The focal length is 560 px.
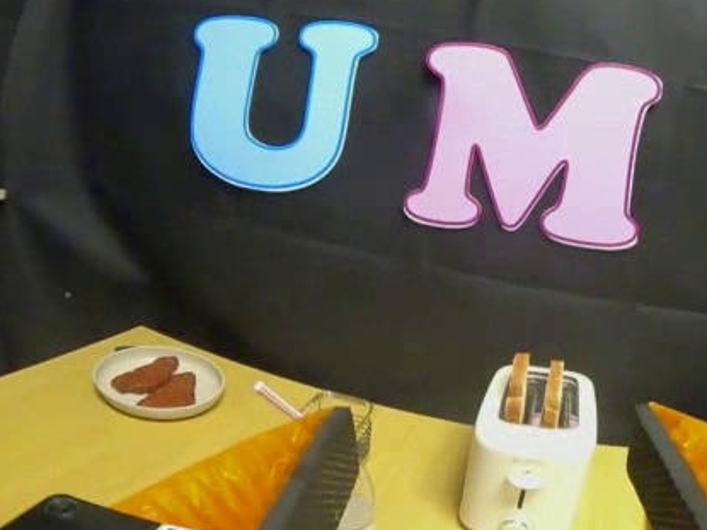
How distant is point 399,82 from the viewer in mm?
764

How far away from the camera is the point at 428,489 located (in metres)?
0.56

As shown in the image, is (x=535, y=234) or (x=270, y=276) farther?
(x=270, y=276)

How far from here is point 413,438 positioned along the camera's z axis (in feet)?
2.22

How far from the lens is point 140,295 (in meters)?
1.06

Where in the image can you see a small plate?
(159, 384)

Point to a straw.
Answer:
(275, 397)

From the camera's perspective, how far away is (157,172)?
95.8 cm

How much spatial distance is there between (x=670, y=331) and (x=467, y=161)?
1.351 feet

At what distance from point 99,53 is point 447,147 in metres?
0.74

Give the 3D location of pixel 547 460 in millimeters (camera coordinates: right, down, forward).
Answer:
(160, 206, 451)

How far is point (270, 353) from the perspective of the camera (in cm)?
94.4

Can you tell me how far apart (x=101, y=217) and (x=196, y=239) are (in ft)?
0.90

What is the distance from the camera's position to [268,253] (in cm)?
89.7

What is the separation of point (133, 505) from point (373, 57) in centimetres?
78.6

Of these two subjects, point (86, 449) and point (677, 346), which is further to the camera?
point (677, 346)

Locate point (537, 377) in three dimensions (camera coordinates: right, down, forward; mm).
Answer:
(201, 151, 600)

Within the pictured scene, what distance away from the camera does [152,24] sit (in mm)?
908

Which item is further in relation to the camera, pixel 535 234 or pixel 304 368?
pixel 304 368

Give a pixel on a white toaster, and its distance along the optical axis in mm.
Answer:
(528,472), 456 mm
